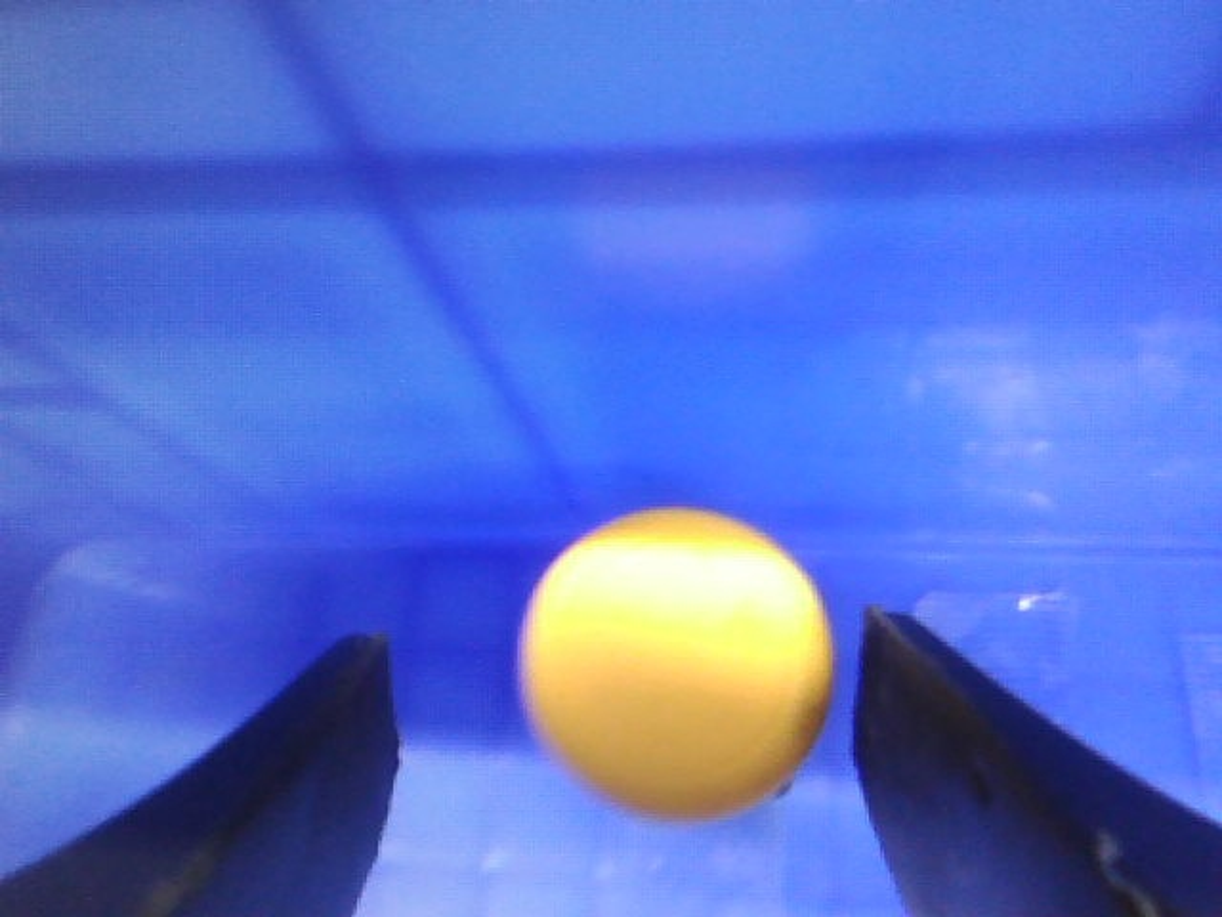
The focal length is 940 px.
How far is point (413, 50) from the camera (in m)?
0.077
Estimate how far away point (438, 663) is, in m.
0.203
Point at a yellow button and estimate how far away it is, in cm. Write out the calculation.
Pixel: (676, 648)
Opposite edges: (520, 663), (831, 663)
Size in the image = 831 - 520 = 311 px
True size ~ 4.0 cm
Distance = focal length * true size / size in the image = 940 * 4.0 / 311 = 12.1 cm
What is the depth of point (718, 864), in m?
0.182
